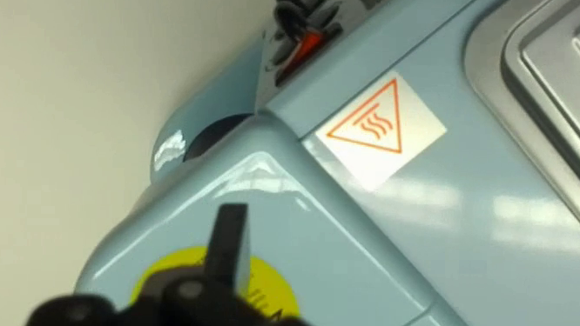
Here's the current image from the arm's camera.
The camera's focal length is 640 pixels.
Q1. So how far is the surface at 534,96 from the surface at 60,148, in centimeters? Return JSON.
A1. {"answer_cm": 32.3}

Q2. The surface at 60,148 and the surface at 412,130: which one is nearer to the camera? Return JSON.
A2. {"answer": "surface at 412,130"}

Q3. Estimate how far the surface at 467,268 lies from the surface at 517,221 in the physical scene. [centimeters] Return JSON.
A3. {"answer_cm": 2.6}

Q4. Distance of the surface at 517,221 from the lens, in centimeters? Return JSON.
A4. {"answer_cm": 23.4}

Q5. What's the depth to the surface at 534,96, in centimeters? Return JSON.
A5. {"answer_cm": 22.4}

Q6. The surface at 267,305 is how far from the camera, in centimeters? Return JSON.
A6. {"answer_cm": 24.1}

Q7. i need the depth for the surface at 467,268
[centimeters] Return JSON.
A7. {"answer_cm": 24.2}

